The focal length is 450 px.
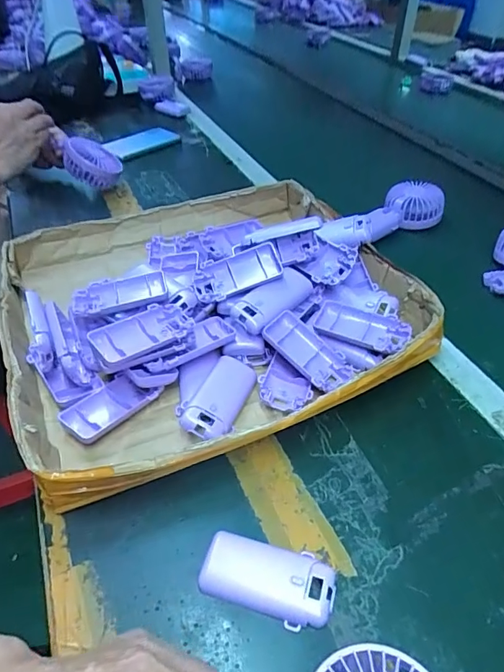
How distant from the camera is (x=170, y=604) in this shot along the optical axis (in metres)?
0.311

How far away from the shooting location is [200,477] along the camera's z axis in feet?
1.270

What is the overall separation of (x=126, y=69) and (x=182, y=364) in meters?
1.223

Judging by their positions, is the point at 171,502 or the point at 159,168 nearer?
the point at 171,502

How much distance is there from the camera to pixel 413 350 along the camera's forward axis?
0.420 m

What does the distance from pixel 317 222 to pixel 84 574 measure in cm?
40.3

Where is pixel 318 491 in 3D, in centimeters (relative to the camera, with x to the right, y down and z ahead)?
(5.6, 13.1, 37.6)

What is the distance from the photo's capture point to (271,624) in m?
0.303

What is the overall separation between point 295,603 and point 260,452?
128mm

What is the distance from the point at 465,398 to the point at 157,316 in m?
0.319

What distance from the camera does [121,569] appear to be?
33.0 centimetres

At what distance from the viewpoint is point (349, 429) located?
42.1 centimetres

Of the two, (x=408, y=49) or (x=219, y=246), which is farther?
(x=408, y=49)

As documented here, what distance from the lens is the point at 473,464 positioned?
0.394 meters

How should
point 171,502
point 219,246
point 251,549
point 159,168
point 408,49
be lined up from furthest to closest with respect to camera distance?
1. point 408,49
2. point 159,168
3. point 219,246
4. point 171,502
5. point 251,549

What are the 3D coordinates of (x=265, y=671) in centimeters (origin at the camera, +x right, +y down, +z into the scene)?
(0.9, 21.5, 28.4)

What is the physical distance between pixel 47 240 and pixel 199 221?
0.681 ft

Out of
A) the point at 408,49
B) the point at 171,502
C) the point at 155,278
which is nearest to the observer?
the point at 171,502

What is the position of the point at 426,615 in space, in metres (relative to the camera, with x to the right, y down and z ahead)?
(0.121, 0.194, 0.306)

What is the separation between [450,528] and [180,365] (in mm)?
273

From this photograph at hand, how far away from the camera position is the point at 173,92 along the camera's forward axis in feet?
4.187

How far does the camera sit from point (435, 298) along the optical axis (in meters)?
0.456

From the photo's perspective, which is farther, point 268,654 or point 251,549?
point 251,549
